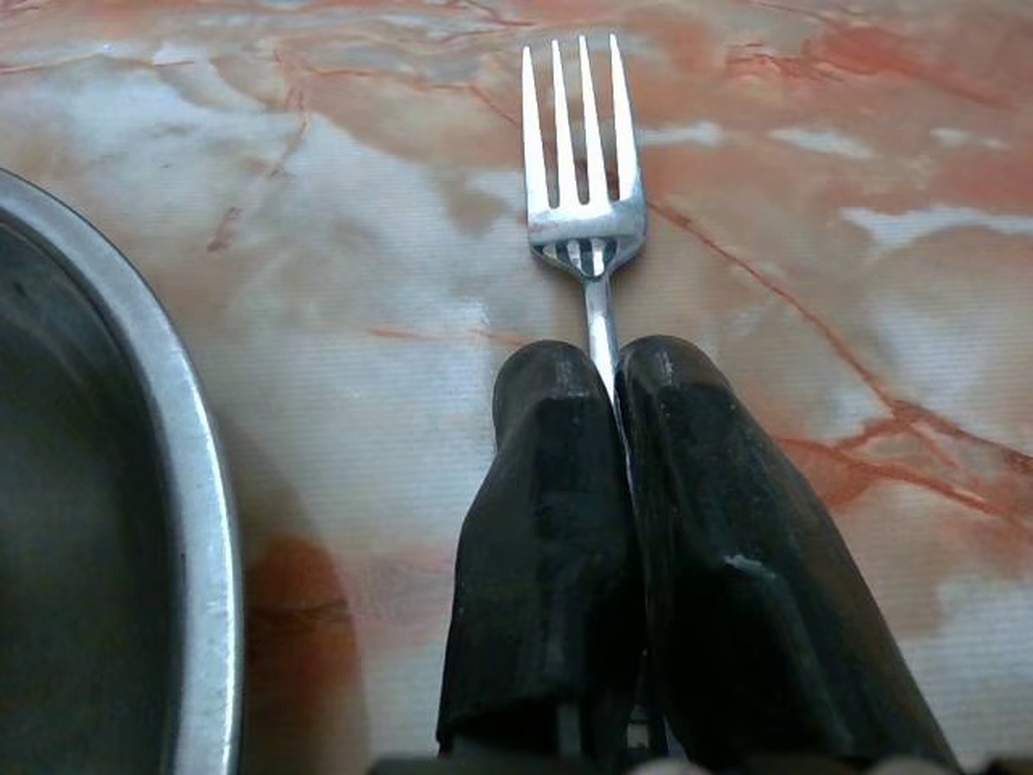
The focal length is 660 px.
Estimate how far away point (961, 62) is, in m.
0.17
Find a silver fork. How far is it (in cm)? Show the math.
Position in the image: (589, 238)
Opposite edges: (529, 221), (645, 215)
Apparent size = sqrt((645 - 529)**2 + (221 - 215)**2) = 116 px
Actual size ~ 2.4 cm
Depth = focal length * actual size / apparent size = 660 * 2.4 / 116 = 13.7 cm
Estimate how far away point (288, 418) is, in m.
0.11
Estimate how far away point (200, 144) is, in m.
0.15
